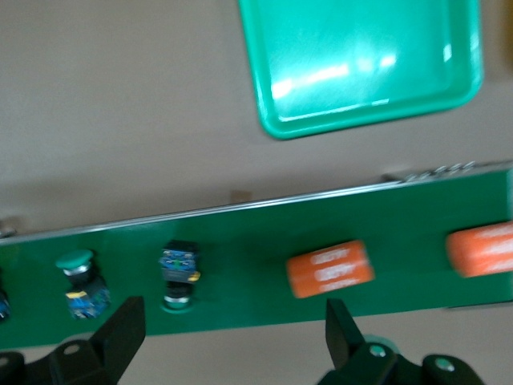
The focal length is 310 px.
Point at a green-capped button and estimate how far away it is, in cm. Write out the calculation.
Location: (77, 258)
Endpoints: (57, 266), (92, 253)
Apparent span = sqrt((92 - 57)^2 + (266 - 253)^2) = 37 px
Real span: about 4.1 cm
Distance from the camera = focal length * real span / apparent span = 310 * 4.1 / 37 = 34.4 cm
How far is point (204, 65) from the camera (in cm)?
38.7
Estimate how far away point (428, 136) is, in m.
0.378
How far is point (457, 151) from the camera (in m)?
0.378
